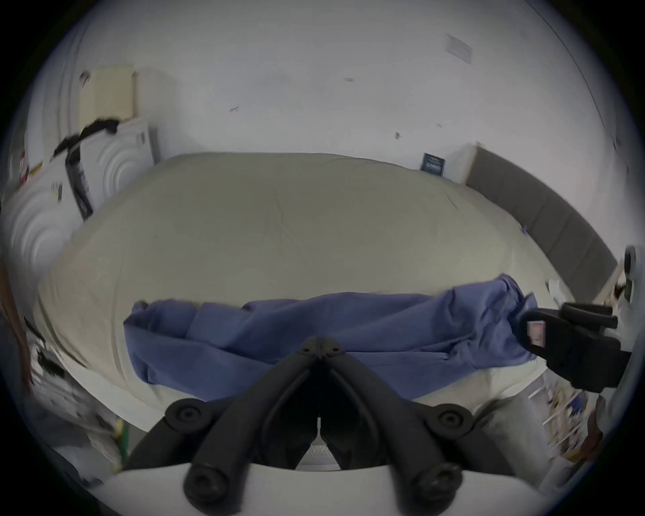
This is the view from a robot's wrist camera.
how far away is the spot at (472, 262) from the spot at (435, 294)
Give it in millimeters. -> 201 mm
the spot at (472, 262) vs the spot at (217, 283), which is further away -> the spot at (472, 262)
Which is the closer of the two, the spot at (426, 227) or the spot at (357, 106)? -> the spot at (426, 227)
